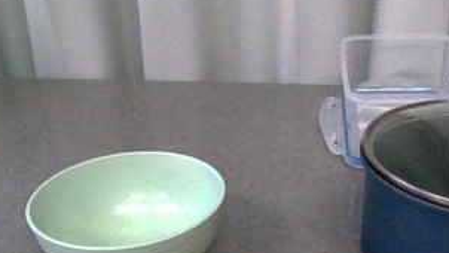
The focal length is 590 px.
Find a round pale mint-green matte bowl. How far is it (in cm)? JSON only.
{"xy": [125, 219], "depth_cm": 46.4}
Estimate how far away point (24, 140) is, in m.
0.621
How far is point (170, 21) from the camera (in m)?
0.748
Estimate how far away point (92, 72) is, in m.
0.793
